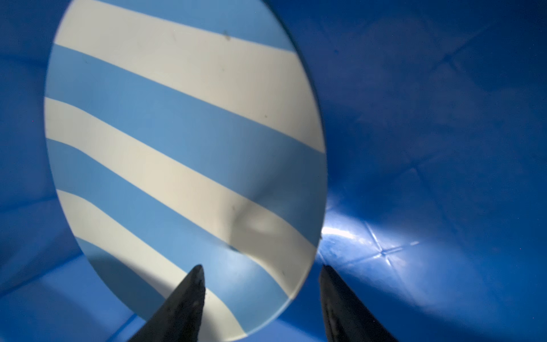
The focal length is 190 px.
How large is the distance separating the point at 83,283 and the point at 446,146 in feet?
0.887

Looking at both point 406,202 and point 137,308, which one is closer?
point 406,202

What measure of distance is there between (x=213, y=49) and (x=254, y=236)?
0.081 m

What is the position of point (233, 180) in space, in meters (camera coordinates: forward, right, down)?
(0.092, -0.015, 0.006)

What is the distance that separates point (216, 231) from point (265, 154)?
1.93 inches

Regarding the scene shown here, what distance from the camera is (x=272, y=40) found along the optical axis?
0.234 ft

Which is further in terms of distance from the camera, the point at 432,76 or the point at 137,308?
the point at 137,308

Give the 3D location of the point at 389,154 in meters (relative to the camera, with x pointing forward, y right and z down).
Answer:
(0.106, 0.069, -0.007)

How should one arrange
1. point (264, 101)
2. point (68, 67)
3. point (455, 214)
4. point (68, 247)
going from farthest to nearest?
point (68, 247), point (68, 67), point (455, 214), point (264, 101)

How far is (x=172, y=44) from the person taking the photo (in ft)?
0.293

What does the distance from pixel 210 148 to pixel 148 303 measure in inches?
4.65

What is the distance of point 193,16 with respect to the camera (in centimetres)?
8.2

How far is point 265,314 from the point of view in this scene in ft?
0.316

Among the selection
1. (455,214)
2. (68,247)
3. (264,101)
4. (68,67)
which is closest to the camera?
(264,101)

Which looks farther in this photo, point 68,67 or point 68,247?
point 68,247

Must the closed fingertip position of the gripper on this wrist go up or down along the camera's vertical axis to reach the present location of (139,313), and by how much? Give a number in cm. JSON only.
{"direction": "down", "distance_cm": 4.7}

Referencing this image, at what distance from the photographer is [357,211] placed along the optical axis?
0.385 feet

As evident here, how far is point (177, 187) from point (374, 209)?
11.5 cm

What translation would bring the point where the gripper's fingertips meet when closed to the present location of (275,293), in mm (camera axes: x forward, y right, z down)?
(-1, 7, 7)

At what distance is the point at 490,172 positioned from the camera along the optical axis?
0.300 feet

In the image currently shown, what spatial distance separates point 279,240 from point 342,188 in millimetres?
55

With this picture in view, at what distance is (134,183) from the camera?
12.1cm

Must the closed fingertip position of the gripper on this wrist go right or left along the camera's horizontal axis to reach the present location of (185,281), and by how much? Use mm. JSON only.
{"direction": "left", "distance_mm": 30}

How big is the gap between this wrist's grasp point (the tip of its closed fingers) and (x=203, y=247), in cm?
3.6

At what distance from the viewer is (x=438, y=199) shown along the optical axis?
0.330 ft

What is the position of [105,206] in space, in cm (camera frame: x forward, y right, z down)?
(13.7, -11.3, 2.7)

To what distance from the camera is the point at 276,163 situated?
3.23 inches
